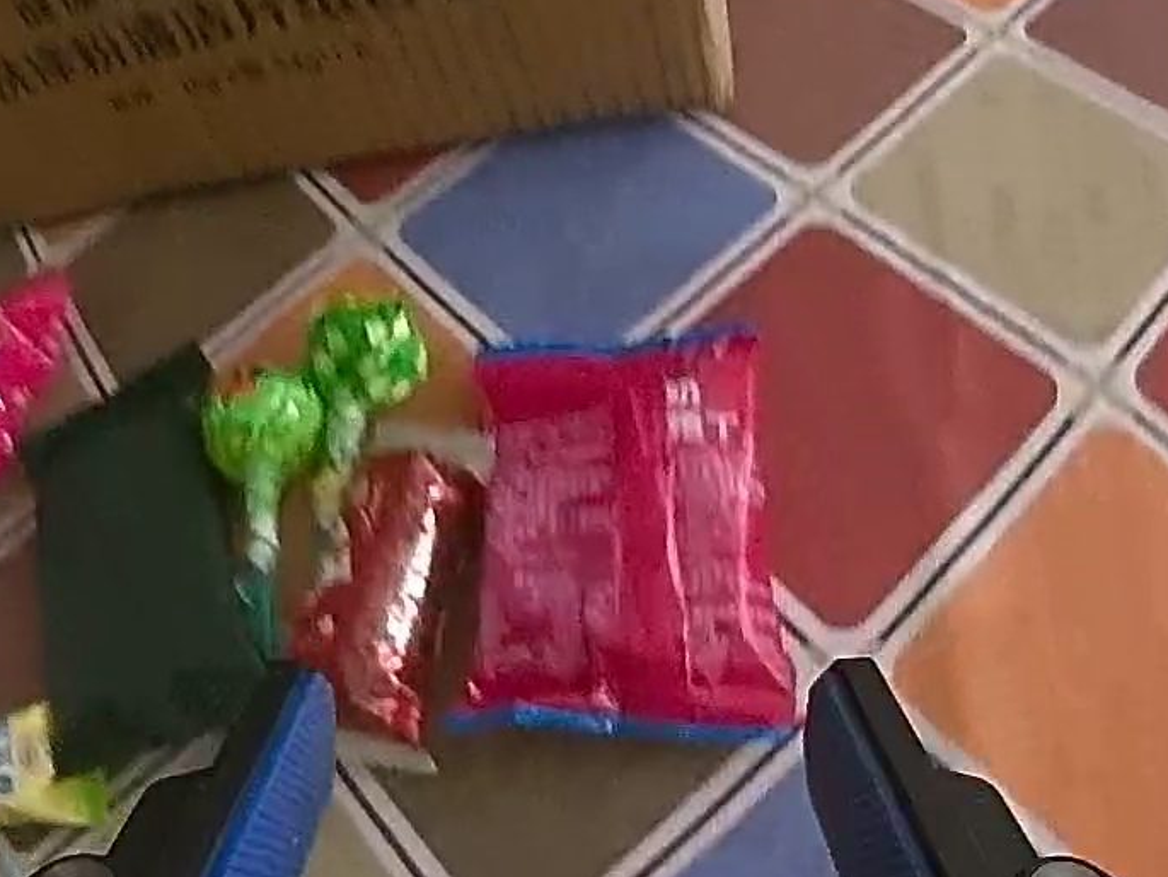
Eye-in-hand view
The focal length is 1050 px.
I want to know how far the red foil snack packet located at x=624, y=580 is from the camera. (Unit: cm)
approximately 16.5 cm
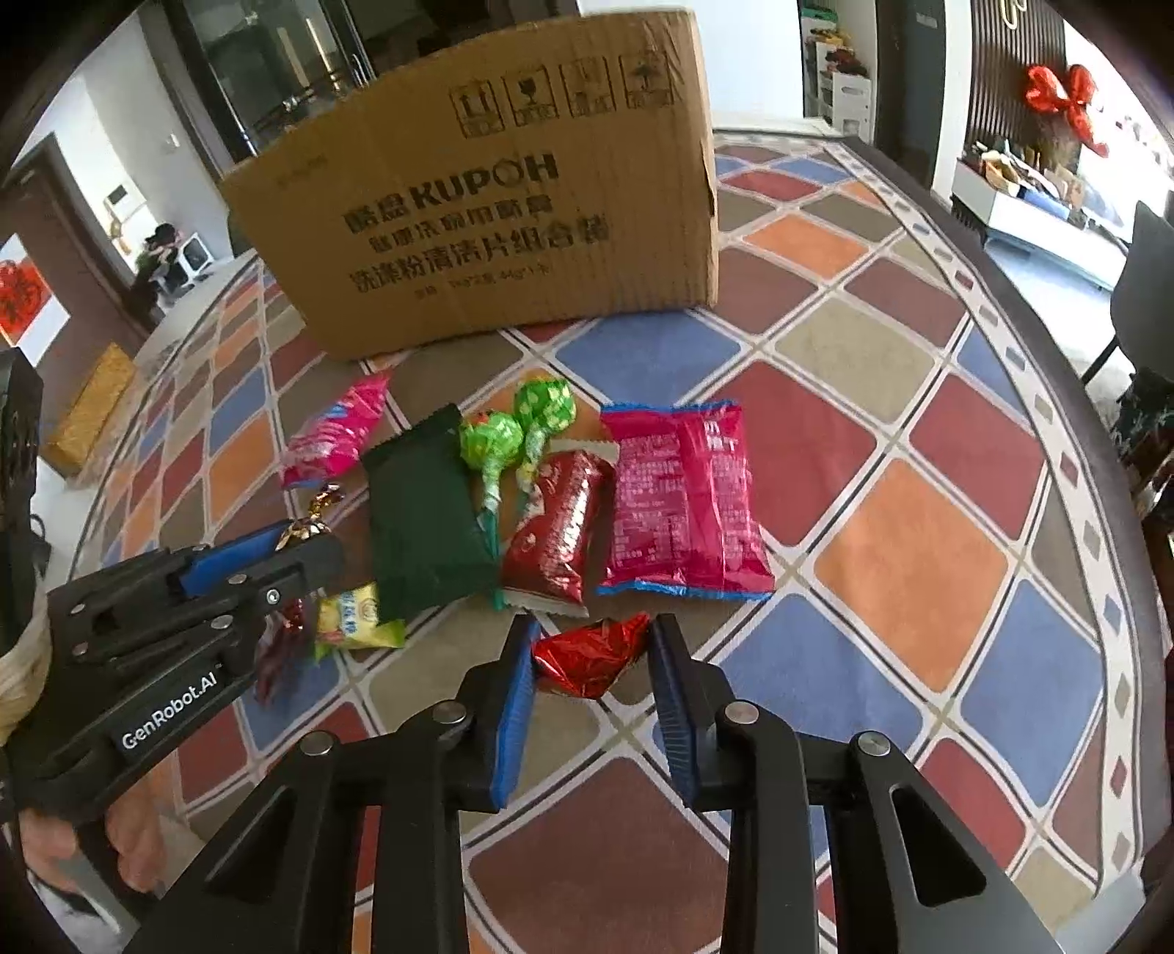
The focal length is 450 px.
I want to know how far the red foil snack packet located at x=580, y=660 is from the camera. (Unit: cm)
approximately 10.4 cm
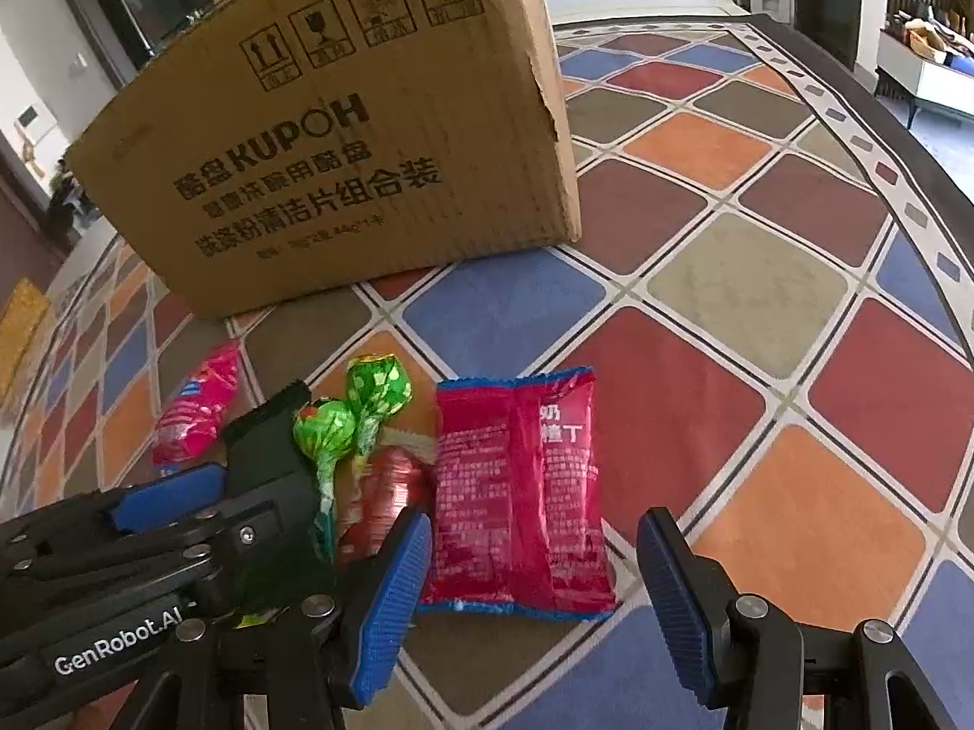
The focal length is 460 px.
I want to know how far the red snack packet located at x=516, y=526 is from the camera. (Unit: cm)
approximately 12.1 cm
